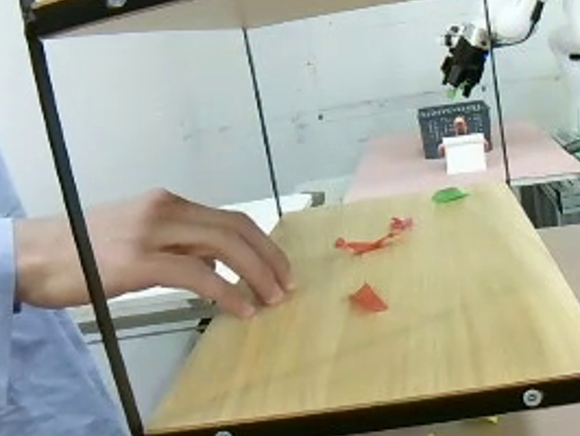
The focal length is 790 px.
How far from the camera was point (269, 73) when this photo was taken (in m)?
3.474

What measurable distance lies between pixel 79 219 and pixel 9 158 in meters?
1.778

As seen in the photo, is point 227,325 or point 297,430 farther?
point 227,325

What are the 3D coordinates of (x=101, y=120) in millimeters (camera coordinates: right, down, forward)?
(-636, -335, 2600)

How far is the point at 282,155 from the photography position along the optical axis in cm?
354.9

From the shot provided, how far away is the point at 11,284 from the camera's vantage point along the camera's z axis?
392mm

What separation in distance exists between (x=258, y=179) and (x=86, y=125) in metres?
1.230

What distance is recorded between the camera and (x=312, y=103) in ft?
11.435

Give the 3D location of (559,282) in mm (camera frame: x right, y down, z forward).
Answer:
(139, 31, 389)

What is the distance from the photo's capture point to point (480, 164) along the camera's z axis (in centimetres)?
200.1

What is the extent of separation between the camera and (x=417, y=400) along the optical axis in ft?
0.986

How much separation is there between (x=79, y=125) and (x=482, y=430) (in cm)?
207.0

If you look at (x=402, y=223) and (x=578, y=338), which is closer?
(x=578, y=338)

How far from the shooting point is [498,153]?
6.874 feet

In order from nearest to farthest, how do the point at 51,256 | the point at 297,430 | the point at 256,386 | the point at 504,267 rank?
the point at 297,430 → the point at 256,386 → the point at 51,256 → the point at 504,267

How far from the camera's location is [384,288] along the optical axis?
1.434 ft

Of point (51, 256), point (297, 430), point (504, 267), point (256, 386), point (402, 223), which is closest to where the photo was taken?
point (297, 430)

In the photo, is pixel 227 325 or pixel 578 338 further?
pixel 227 325

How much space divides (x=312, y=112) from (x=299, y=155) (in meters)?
0.205

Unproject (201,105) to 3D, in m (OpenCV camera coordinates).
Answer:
(-0.402, -0.511, 3.524)

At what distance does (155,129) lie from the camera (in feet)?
10.130

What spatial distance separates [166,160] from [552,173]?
1.781 m

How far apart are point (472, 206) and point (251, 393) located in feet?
0.993
